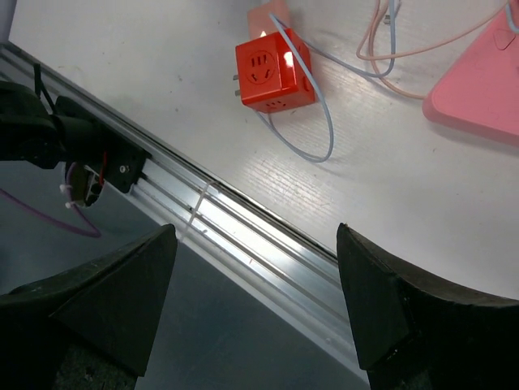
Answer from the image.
If the robot turns its camera a little to the right, does the pink plug block located at x=474, y=99 move toward the middle of the view? -> yes
With x increasing to the right across the image, is the x-coordinate of the red socket block located at x=274, y=84 greater than that of the pink plug block located at x=474, y=99? -> no
